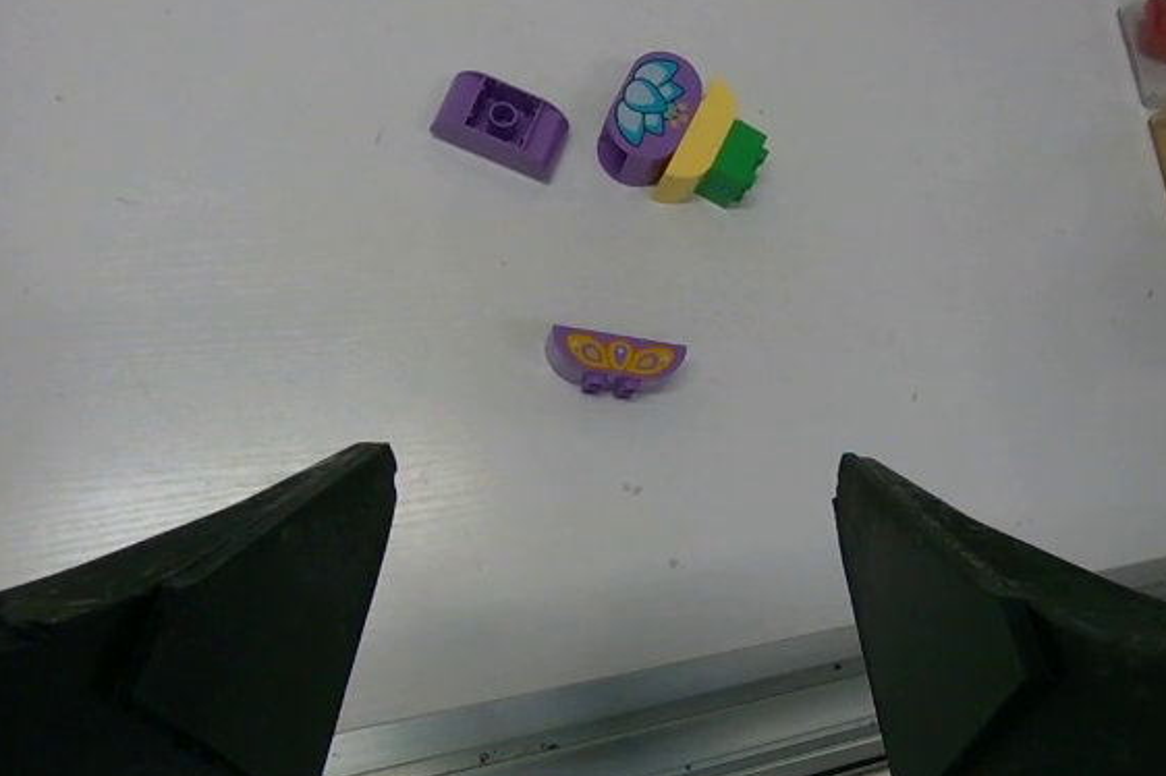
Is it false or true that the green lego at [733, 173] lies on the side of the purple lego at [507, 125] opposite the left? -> True.
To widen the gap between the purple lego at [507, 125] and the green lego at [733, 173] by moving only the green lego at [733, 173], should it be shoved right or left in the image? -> Right.
